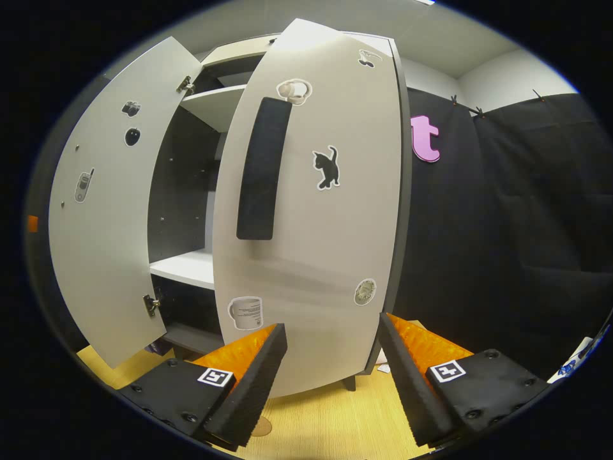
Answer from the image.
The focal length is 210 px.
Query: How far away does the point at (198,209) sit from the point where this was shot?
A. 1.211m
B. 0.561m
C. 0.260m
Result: B.
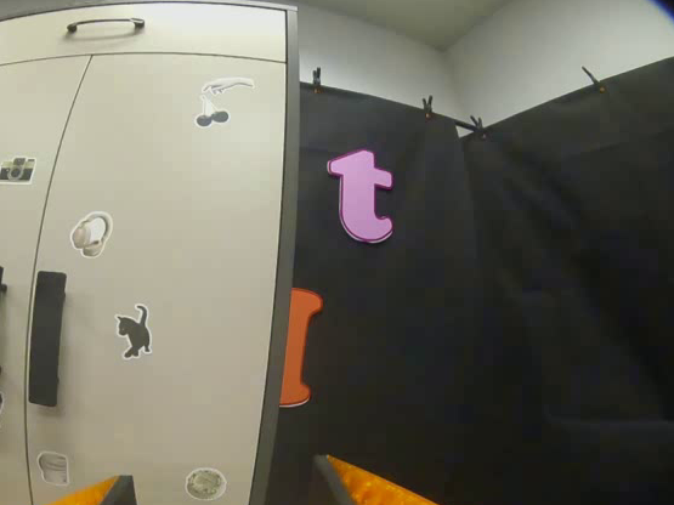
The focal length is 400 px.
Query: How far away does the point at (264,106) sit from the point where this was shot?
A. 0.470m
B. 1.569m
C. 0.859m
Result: A.
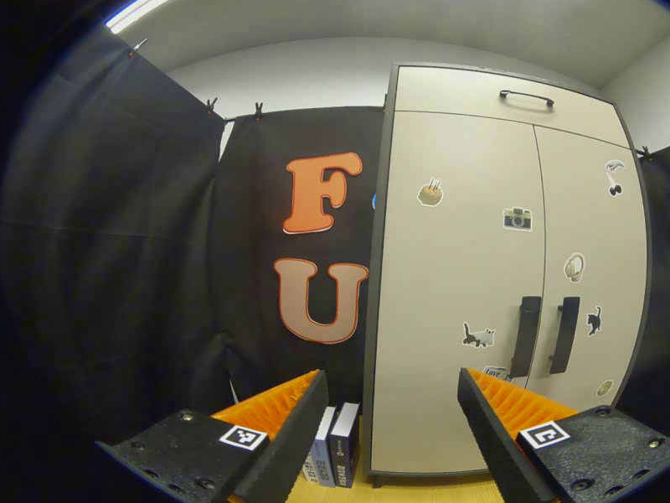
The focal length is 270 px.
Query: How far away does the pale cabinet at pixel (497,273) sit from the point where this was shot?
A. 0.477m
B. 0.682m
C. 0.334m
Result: C.
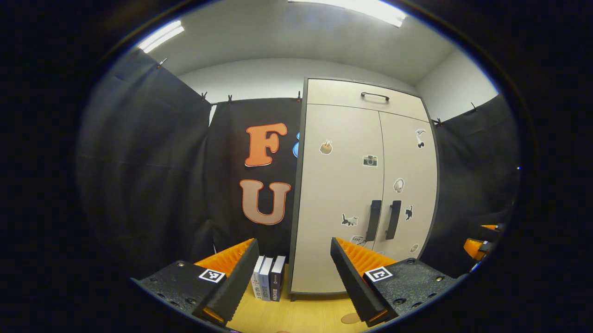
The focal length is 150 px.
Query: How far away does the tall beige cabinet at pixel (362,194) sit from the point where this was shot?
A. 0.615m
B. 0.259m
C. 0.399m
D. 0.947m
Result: C.
